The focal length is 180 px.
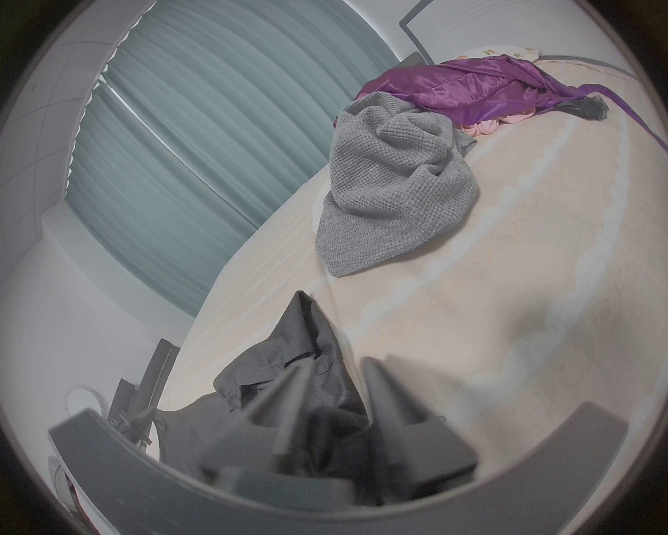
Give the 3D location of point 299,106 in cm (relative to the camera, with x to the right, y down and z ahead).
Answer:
(-23.2, -108.4, 94.7)

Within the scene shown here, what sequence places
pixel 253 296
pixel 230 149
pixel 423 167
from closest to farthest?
1. pixel 423 167
2. pixel 253 296
3. pixel 230 149

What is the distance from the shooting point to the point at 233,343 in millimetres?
258

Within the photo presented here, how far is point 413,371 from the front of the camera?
0.084 metres

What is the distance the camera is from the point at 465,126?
0.555 feet

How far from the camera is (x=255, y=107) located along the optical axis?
0.906 m

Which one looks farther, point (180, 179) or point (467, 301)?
point (180, 179)

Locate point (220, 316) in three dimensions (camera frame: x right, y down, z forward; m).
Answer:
(-0.310, 0.132, 0.436)

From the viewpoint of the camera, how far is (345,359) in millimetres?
114

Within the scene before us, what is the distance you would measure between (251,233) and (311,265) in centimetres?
142.9

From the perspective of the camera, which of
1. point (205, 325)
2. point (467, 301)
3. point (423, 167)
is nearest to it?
point (467, 301)

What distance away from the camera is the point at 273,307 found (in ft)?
0.778

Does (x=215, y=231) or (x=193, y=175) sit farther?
(x=215, y=231)

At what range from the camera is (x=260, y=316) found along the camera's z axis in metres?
0.250

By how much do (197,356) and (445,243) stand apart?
573 mm

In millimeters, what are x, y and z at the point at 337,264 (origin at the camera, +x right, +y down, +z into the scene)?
(4, -3, 171)

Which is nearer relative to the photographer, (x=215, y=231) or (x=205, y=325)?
(x=205, y=325)

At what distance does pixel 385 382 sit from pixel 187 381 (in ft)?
1.732

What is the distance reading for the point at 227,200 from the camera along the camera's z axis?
126.8 cm

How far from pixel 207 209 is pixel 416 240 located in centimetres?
168.6

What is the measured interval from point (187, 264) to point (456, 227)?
2.184 metres

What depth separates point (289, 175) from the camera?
122.5 cm

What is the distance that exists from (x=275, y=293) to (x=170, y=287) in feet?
7.759
